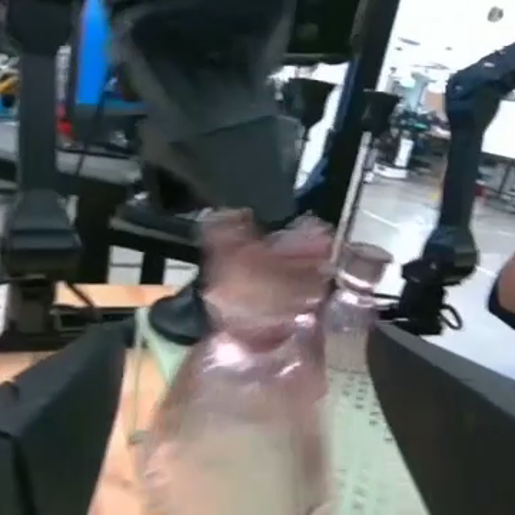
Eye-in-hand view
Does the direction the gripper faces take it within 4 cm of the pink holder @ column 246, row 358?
Yes
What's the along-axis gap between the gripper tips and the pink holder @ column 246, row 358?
Still 0.023 m.
